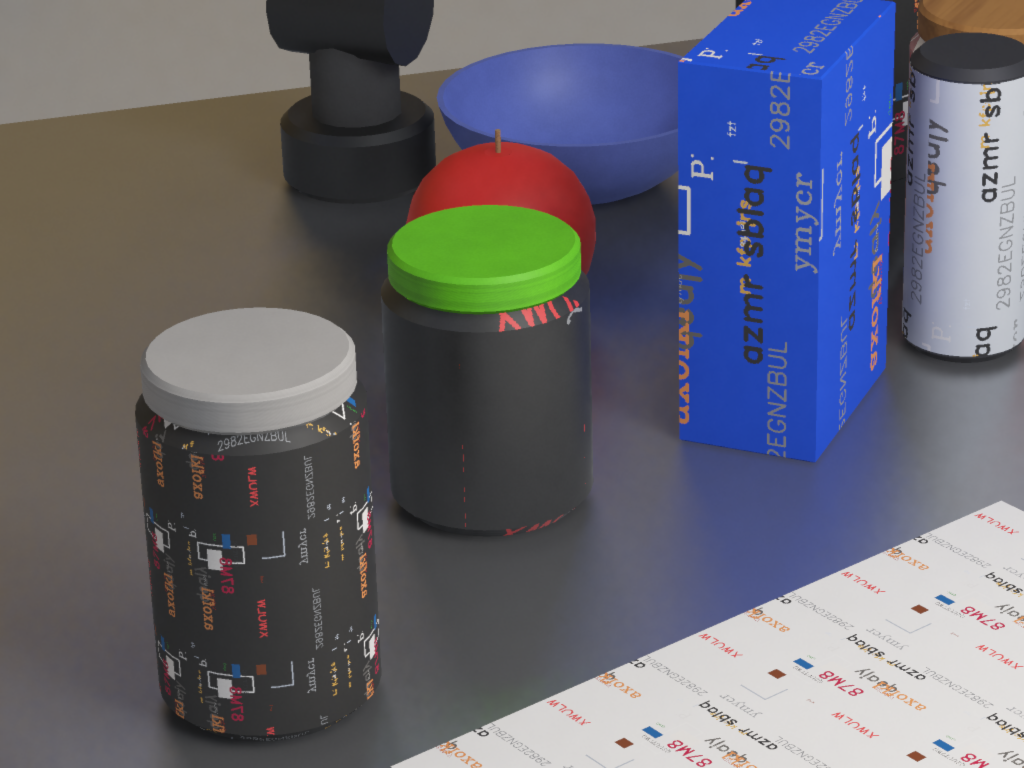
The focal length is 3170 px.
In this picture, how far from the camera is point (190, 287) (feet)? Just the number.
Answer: 4.8
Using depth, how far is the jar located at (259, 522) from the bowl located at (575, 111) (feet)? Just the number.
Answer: 1.9
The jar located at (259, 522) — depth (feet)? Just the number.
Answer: 3.5
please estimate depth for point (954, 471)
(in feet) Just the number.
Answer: 4.2
